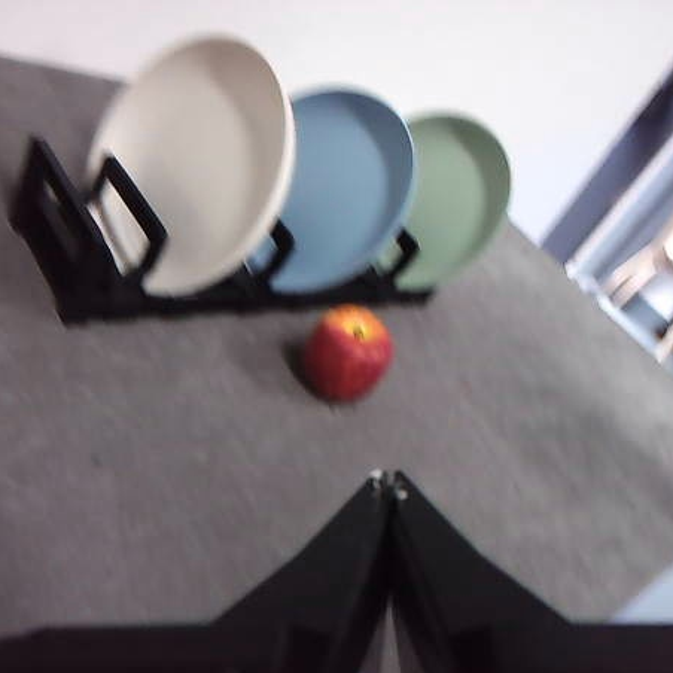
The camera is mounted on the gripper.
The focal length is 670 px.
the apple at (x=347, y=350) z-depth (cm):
51.0
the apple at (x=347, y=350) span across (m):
0.065
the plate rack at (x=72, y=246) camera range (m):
0.485
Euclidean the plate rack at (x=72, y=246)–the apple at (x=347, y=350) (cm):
21.0
